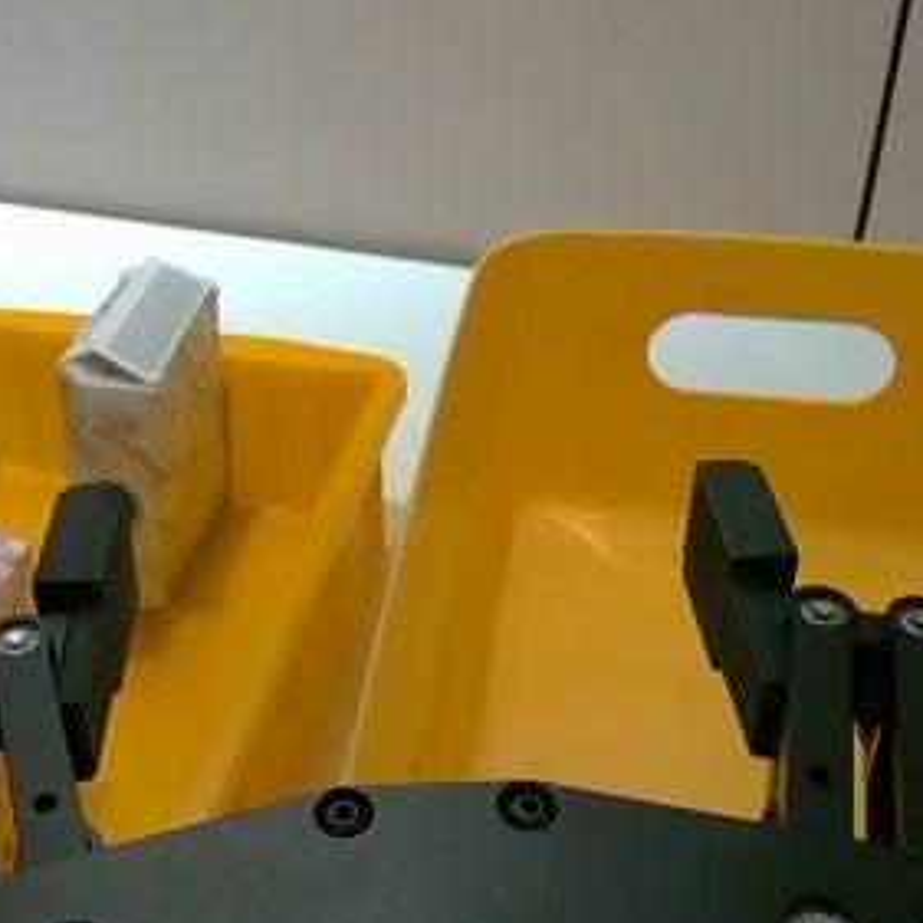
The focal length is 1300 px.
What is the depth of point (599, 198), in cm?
62.5
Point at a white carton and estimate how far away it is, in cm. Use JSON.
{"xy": [146, 412], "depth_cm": 39.5}
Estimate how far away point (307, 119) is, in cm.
65.0
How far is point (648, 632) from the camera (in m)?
0.442
